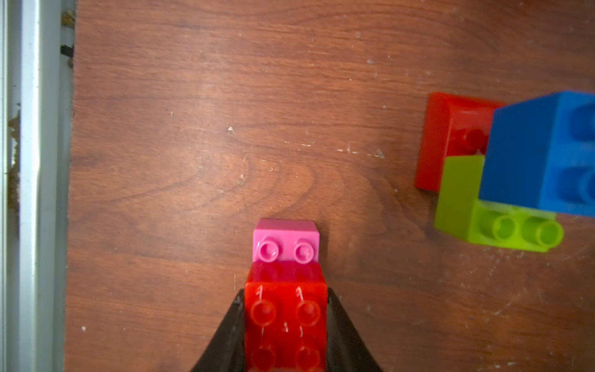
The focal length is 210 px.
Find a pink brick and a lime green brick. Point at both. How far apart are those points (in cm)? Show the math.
Pink brick: pixel (286, 239), depth ≈ 9.5 cm
Lime green brick: pixel (484, 222), depth ≈ 7.6 cm
Gap across the image ≈ 7.4 cm
Depth gap = 9.5 − 7.6 = 1.9 cm
Distance = √(gap across the image² + depth gap²) = √(7.4² + 1.9²) = 7.6 cm
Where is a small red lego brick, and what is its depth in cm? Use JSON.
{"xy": [459, 117], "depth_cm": 8.9}
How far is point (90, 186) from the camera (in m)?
0.117
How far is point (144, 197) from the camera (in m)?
0.117
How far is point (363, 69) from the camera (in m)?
0.109
